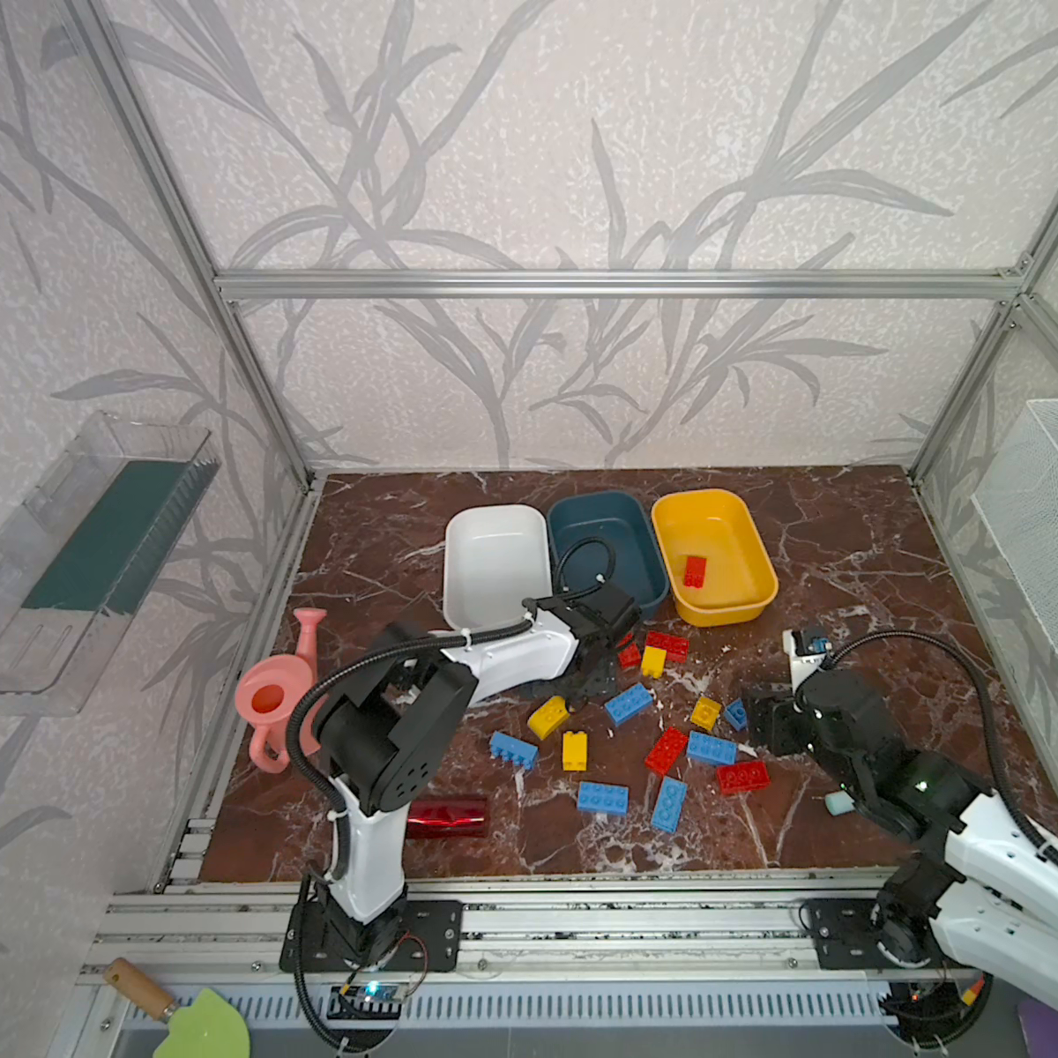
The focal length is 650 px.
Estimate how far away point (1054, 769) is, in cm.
92.2
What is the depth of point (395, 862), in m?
0.62
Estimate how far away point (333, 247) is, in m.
0.93
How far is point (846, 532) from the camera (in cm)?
115.0
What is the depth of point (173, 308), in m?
0.90
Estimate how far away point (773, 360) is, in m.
1.09
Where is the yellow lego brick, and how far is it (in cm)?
(574, 747), 87.0 cm
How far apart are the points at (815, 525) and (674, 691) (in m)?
0.43
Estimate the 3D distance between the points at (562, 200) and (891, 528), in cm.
77.7
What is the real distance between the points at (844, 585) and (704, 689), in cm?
31.3
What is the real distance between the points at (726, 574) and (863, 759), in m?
0.50
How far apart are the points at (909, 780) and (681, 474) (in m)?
0.73
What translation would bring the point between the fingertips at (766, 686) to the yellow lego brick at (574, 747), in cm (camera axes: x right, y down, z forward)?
-24.6, 9.2, 4.2
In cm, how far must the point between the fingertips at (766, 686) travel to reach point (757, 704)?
10.0
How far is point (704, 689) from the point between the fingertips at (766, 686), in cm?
14.0
